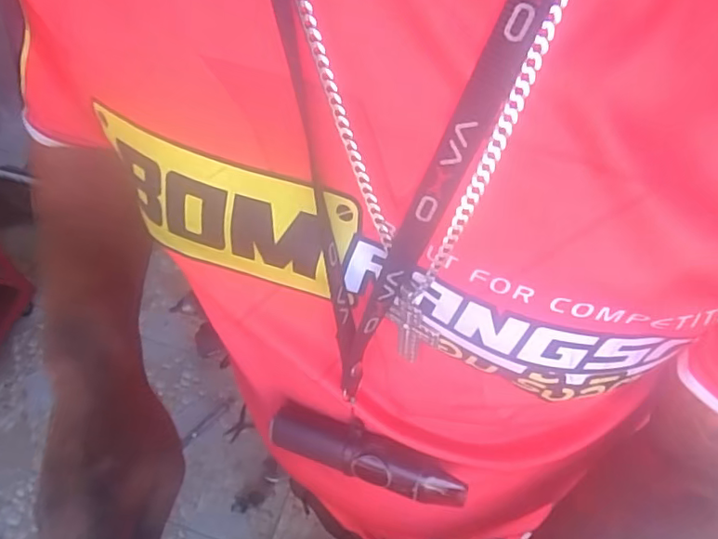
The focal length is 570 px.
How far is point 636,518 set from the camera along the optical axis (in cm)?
31.5

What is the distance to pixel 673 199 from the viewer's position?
0.181 meters

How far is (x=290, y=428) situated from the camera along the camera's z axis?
0.338m

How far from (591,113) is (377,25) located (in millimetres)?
77

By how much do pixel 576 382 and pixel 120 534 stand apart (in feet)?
0.763

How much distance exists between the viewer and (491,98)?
192mm

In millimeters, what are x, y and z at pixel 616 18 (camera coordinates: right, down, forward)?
(77, -75, 168)

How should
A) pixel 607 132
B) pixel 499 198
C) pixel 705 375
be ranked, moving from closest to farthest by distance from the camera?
1. pixel 607 132
2. pixel 499 198
3. pixel 705 375

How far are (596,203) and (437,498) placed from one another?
0.198 meters

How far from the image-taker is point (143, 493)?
0.308 metres

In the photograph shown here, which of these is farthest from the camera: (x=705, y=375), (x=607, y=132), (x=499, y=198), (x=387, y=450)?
(x=387, y=450)

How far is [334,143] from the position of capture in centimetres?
22.9

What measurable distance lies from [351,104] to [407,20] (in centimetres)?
3.8

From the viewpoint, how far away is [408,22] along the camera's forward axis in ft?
0.620

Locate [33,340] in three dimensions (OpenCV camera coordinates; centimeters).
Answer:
(-88.9, 19.4, 157.5)

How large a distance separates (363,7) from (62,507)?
0.284 m

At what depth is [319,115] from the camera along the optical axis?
0.734 ft

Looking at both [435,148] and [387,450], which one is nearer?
[435,148]

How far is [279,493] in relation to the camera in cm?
131.5

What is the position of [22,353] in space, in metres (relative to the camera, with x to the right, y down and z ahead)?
(-0.904, 0.226, 1.550)

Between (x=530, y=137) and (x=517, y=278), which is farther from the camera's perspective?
(x=517, y=278)

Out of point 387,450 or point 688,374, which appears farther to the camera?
point 387,450

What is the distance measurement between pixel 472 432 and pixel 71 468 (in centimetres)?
21.8
